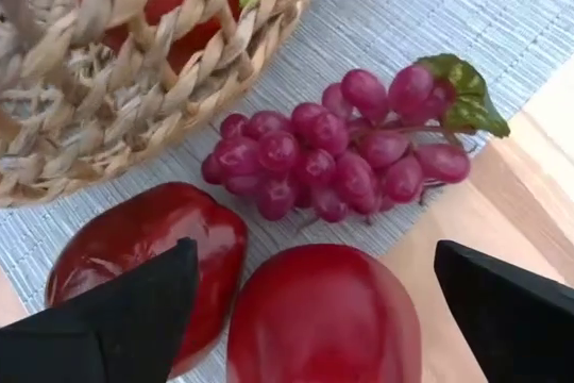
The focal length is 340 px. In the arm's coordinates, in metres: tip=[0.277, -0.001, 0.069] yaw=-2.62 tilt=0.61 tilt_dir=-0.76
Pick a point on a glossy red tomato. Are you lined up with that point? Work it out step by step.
Glossy red tomato: pixel (323, 313)
Going straight down, the gripper lands at: (328, 255)
Offset right in the image ≈ -0.001 m
Offset up in the image ≈ -0.019 m
Image right, in the arm's axes = (cos(yaw), sin(yaw)) = (cos(-2.62), sin(-2.62)) = (-0.867, -0.498)
Image up, in the arm's axes = (-sin(yaw), cos(yaw)) = (0.498, -0.867)
Move = offset right × image right + offset up × image up = -0.001 × (-0.867, -0.498) + (-0.019) × (0.498, -0.867) = (-0.009, 0.017) m
Target = tip + move = (0.277, -0.001) + (-0.009, 0.017) = (0.268, 0.016) m
Length of the move = √((-0.009)² + 0.017²) = 0.019 m
Lined up (within 0.02 m)? 0.019 < 0.02, so yes
